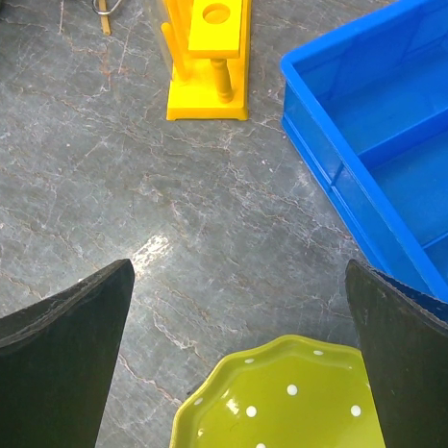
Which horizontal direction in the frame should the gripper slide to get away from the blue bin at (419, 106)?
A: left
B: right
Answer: A: left
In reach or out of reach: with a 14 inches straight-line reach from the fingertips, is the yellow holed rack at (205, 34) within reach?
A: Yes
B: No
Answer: A: Yes
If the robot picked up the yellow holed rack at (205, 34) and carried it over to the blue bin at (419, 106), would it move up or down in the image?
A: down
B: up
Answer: A: down
